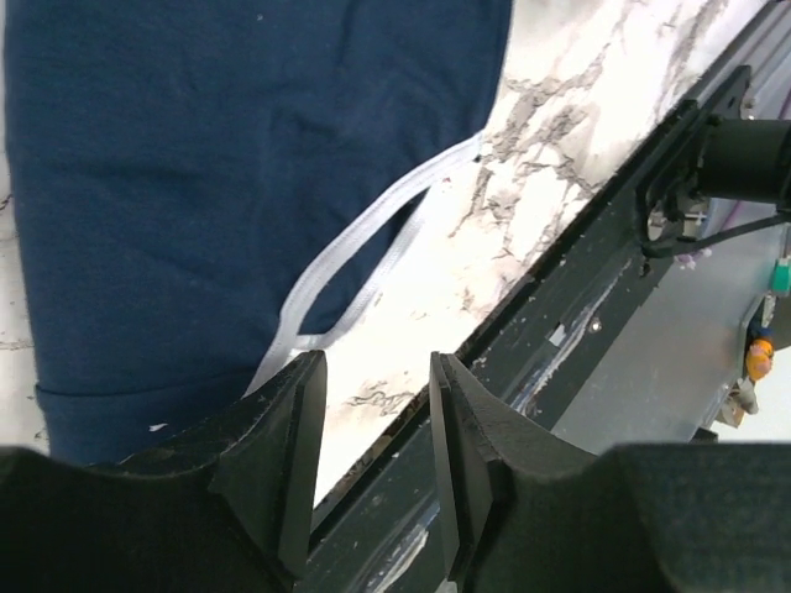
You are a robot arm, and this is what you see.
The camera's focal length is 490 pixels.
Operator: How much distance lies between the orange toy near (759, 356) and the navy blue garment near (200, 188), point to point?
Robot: roughly 0.86 m
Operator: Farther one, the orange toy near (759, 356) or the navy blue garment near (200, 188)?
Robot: the orange toy
